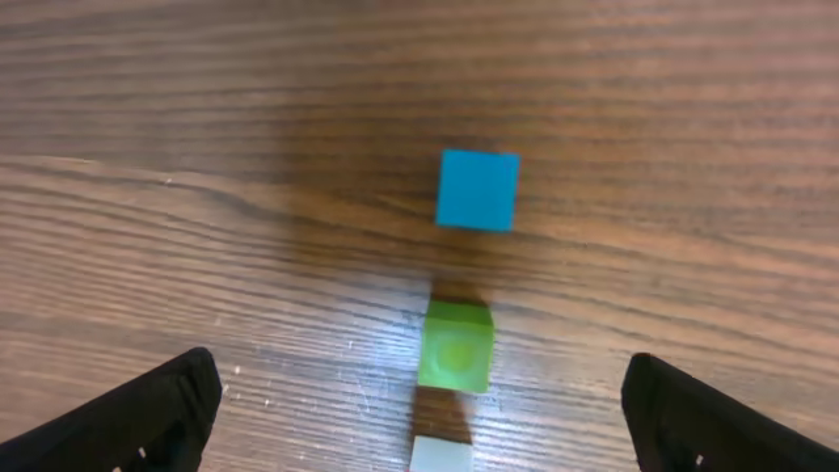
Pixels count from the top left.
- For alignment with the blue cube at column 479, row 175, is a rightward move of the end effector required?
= yes
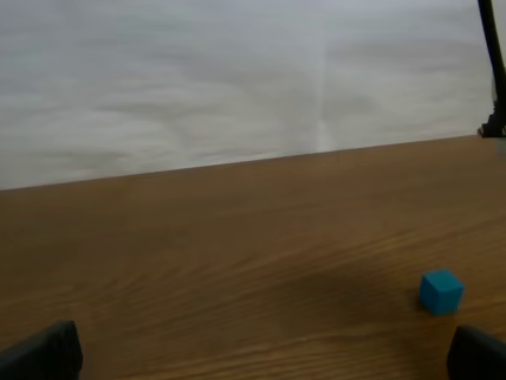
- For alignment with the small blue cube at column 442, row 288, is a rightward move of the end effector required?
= yes
